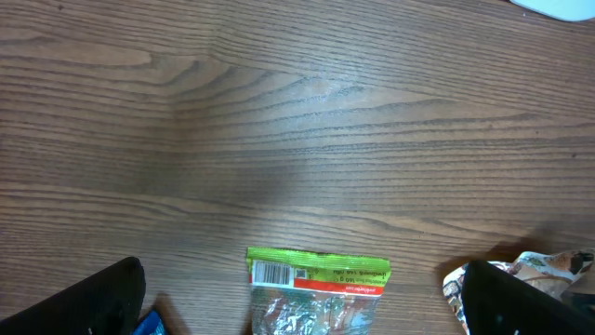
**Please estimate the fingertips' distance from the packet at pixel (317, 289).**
about 0.195 meters

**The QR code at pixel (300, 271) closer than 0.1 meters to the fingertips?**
no

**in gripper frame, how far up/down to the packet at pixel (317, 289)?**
0.147 meters down

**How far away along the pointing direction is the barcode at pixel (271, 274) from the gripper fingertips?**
about 0.134 meters

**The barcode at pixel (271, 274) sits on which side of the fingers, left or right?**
left

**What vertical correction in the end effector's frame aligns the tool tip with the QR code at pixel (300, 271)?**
0.138 meters down

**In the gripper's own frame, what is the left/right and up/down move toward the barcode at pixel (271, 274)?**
0.024 meters to the left, 0.135 meters down

